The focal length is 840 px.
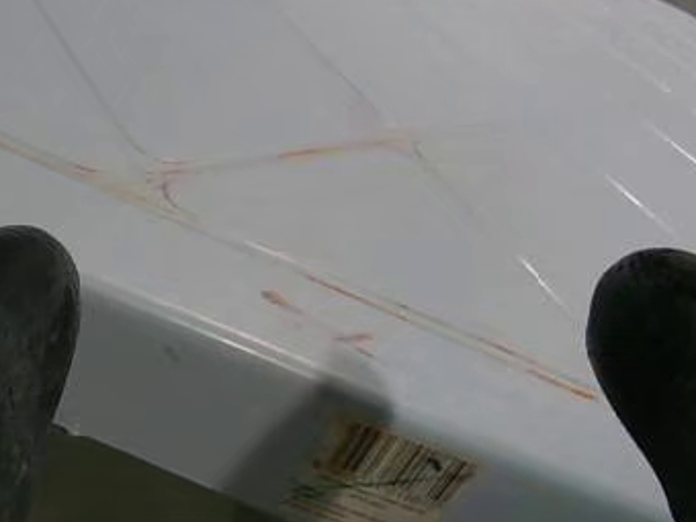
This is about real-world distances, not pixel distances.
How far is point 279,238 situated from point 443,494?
65 mm

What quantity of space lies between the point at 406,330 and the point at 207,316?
0.048 meters

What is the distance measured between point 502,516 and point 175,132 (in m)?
0.117

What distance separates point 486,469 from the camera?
175 mm

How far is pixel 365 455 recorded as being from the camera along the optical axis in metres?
0.173

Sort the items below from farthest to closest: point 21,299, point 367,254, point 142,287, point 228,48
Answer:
point 228,48 > point 367,254 > point 142,287 > point 21,299

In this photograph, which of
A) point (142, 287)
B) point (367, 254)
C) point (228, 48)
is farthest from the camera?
point (228, 48)

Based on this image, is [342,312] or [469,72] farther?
[469,72]

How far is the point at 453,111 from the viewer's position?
0.313 m

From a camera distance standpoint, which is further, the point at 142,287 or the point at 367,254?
the point at 367,254

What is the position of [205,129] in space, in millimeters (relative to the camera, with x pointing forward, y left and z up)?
(213, 37, 34)

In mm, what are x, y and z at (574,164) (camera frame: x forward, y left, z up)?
(327, -87, 38)

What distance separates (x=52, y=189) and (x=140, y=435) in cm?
5.3

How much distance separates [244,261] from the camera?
6.96 inches

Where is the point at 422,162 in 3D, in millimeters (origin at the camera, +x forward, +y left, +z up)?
(261, -23, 31)

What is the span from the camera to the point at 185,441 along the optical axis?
171 mm

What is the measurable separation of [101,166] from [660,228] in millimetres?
217

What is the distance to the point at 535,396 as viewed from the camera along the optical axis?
190mm

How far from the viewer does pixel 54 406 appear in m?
0.094

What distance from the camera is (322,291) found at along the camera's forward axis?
0.182 meters

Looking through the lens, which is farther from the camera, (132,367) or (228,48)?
(228,48)

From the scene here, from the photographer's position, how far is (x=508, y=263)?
9.26 inches

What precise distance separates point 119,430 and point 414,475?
2.41 inches
